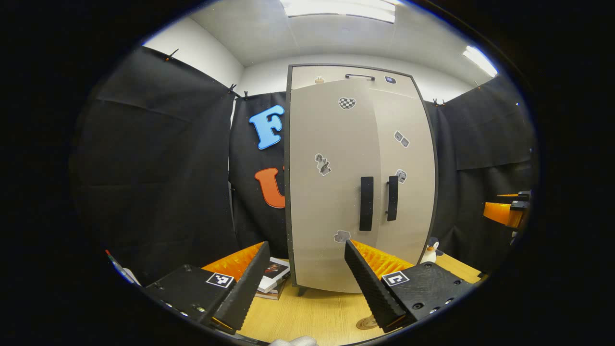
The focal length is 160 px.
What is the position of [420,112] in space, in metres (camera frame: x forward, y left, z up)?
(0.383, -0.390, 0.248)

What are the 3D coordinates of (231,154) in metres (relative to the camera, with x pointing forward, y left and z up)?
(1.023, 0.560, 0.177)

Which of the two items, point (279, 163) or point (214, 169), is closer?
point (214, 169)

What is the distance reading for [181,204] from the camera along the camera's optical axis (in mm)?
592

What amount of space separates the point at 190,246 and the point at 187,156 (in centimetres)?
58.1

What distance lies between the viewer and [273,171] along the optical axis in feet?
3.394

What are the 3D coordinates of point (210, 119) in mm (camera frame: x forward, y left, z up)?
(771, 614, 397)

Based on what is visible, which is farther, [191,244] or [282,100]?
[282,100]

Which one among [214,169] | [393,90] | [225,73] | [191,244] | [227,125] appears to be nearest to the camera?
[393,90]

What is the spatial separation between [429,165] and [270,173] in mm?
920

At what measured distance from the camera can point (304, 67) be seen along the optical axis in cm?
44.5

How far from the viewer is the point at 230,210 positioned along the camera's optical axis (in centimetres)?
95.8

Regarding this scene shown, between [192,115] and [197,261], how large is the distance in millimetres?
979

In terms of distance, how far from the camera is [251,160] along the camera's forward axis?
1033mm

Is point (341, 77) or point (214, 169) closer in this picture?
point (341, 77)

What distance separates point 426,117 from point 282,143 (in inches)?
35.22

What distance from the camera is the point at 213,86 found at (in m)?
0.705

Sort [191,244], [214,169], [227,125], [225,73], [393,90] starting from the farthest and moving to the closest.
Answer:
1. [225,73]
2. [227,125]
3. [214,169]
4. [191,244]
5. [393,90]

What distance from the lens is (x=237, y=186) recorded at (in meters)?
1.019

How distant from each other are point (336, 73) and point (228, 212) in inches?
43.07

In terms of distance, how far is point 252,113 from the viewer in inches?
41.66

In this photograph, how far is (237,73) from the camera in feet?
4.543

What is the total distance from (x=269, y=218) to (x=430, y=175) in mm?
984
